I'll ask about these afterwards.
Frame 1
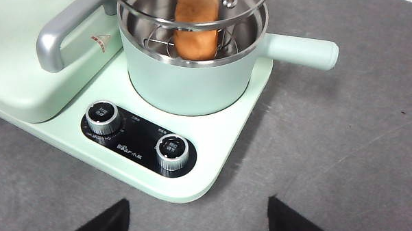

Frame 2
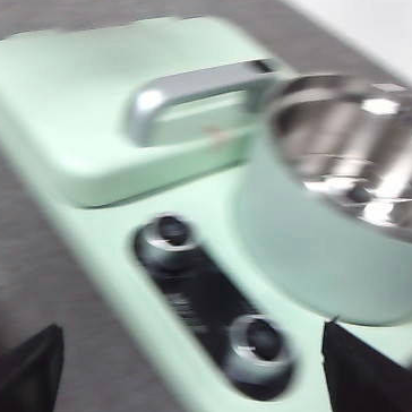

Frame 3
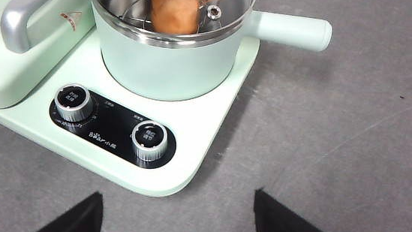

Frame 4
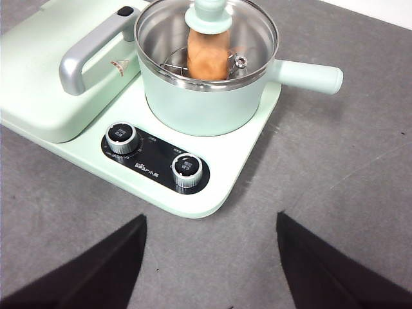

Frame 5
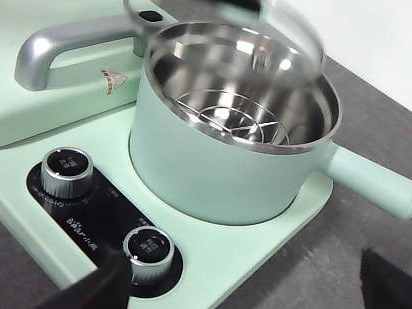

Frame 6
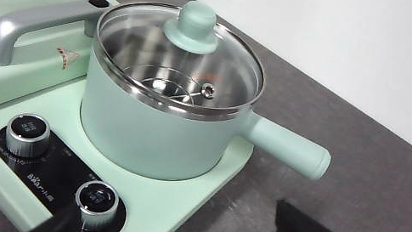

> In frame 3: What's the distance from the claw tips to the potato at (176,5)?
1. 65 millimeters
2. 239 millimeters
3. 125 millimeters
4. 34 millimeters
2
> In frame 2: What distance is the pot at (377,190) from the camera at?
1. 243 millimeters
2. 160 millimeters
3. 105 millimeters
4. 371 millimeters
4
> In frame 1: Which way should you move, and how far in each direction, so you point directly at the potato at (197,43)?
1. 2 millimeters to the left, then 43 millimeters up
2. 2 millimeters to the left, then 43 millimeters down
1
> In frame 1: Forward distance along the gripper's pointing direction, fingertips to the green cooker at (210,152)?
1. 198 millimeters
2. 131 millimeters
1
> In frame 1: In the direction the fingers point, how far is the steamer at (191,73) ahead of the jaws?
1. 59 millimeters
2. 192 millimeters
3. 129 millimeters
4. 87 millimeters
2
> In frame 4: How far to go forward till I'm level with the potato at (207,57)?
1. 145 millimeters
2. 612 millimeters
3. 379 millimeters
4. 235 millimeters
4
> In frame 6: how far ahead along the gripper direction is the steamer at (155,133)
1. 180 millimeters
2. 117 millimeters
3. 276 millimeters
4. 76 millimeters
1
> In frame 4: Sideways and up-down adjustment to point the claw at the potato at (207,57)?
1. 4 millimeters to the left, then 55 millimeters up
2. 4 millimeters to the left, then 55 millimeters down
1
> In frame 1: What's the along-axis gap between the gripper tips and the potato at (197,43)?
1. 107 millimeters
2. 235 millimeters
2
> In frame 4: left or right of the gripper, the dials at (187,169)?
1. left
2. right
1
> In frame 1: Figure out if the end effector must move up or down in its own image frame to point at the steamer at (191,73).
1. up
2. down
1
